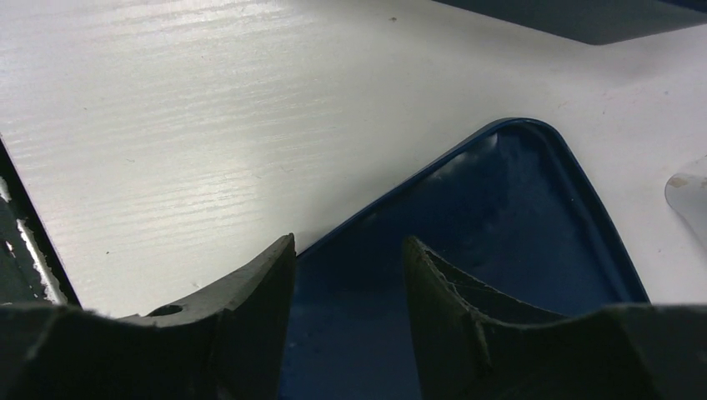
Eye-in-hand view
**I want to know how far the spot at [271, 302] is from the camera.
A: 10.2 centimeters B: 5.9 centimeters**
A: 10.2 centimeters

**Depth of the spot at [104, 42] from the viewer?
A: 13.5 centimeters B: 9.5 centimeters C: 6.6 centimeters D: 4.7 centimeters**
A: 13.5 centimeters

**What's the camera depth reading for the spot at [405, 352]?
A: 18.1 centimeters B: 83.7 centimeters C: 180.3 centimeters D: 38.9 centimeters**
A: 18.1 centimeters

**i need the depth for the spot at [428, 332]
A: 10.0 centimeters B: 3.3 centimeters C: 5.7 centimeters**
A: 10.0 centimeters

